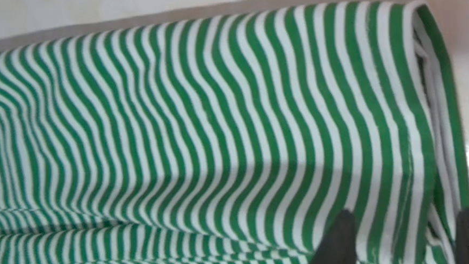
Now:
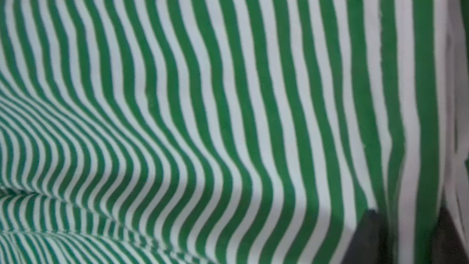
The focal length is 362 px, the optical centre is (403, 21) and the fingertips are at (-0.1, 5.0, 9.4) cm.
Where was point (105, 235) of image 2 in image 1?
[134, 258]
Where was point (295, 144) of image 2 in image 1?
[318, 136]
